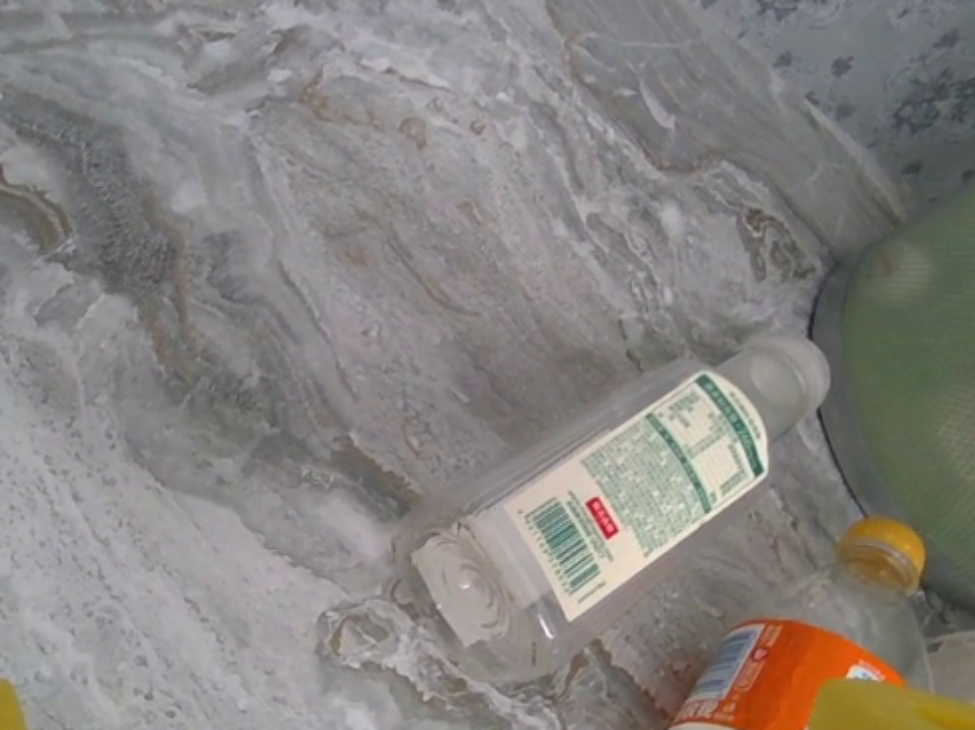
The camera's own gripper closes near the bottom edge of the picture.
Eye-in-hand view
Prompt: Say whether the white-green label seen at (600, 516) is less than 6 cm from the pincer tips. Answer yes or no.
Response: No.

